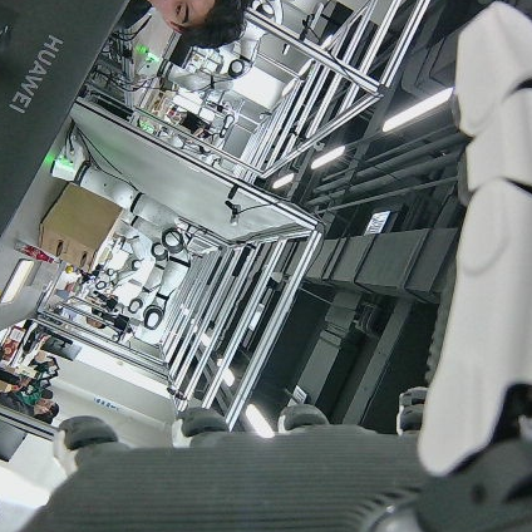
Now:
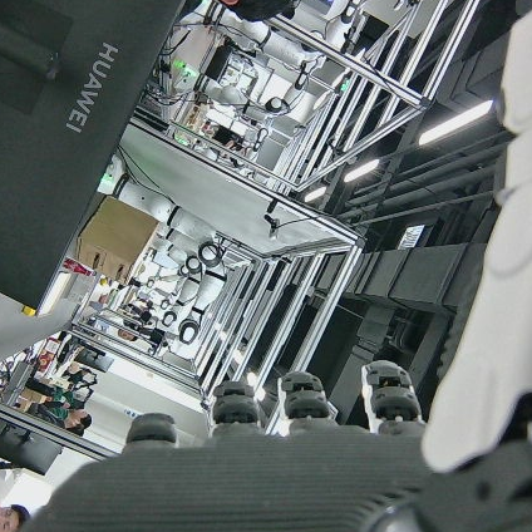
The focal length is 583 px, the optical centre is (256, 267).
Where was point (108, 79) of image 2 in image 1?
[53, 66]
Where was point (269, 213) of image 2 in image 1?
[229, 199]
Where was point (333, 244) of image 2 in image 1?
[295, 229]
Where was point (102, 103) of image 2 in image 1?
[43, 88]
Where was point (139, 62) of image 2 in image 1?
[80, 48]
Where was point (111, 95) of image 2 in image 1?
[52, 81]
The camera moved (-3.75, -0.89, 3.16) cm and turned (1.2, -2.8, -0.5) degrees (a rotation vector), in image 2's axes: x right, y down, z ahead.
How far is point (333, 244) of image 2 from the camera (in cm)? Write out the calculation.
Same point in image 1: (295, 229)
Lens distortion: small
Corrected for the turn = (295, 229) rotated by (-1.2, 2.8, 0.5) degrees = (324, 242)
Disparity in x = 324 − 333 = -9 px, too small to triangulate
Depth by eye ≈ 255.3 cm
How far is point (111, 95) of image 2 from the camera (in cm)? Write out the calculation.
Same point in image 1: (52, 81)
Lens distortion: small
Corrected for the turn = (52, 81) rotated by (-1.2, 2.8, 0.5) degrees = (86, 96)
Disparity in x = 86 − 111 = -25 px
Pixels from centre = 86 − 256 = -170 px
Depth = (focal length × move right − pixels from centre × move ahead) / disparity = (583 × (-3.75) − (-170) × 3.16) / (-25) = (-2186.25 − (-537.2)) / (-25) = -1649.05 / (-25) = 66.0 cm
